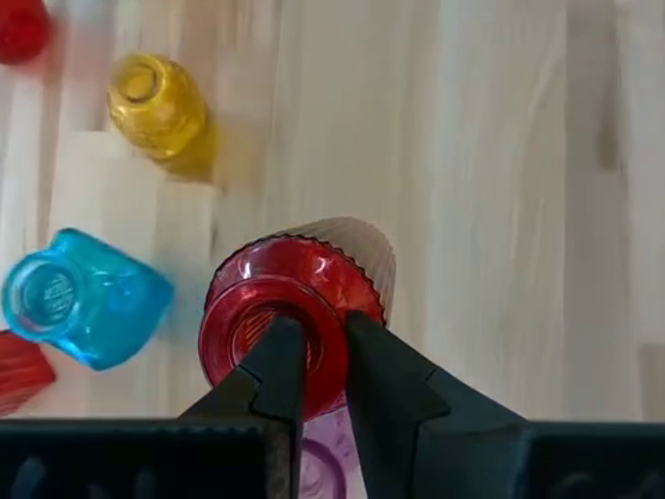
How much is the width of the yellow vase at (161, 115) in centimetres? Round it. -> 5 cm.
depth from camera for the yellow vase at (161, 115)
Report lengths in centimetres. Round it. -> 28 cm.
